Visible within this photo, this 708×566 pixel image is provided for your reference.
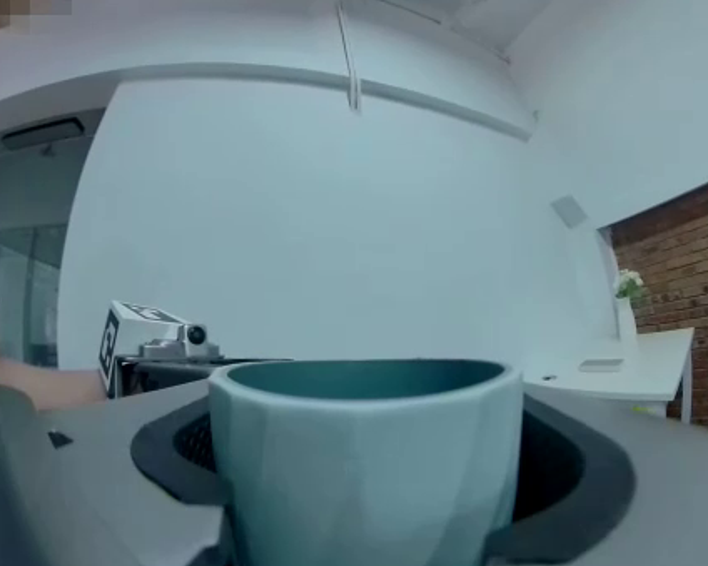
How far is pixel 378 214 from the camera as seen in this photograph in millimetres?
835

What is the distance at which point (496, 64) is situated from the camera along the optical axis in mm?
1200

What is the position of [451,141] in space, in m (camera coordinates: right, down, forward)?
(0.451, -0.651, 0.995)

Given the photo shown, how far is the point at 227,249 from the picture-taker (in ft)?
2.260

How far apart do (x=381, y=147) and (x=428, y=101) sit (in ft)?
1.390

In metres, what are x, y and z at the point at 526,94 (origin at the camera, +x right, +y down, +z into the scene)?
(1.186, -1.269, 1.200)

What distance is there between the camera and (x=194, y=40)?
2.137 feet

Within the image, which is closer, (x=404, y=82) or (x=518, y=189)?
(x=404, y=82)

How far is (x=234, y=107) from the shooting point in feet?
2.388

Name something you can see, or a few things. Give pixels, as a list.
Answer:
- cup (363, 501)

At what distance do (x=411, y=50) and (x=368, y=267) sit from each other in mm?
1202

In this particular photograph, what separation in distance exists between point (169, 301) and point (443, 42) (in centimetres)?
189.7

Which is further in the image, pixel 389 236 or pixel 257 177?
pixel 389 236

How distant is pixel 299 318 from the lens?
726 millimetres

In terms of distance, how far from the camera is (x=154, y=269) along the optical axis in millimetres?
623

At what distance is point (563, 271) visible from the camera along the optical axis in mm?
1097

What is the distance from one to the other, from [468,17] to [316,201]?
1.794 m

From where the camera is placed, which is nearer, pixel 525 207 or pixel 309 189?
pixel 309 189
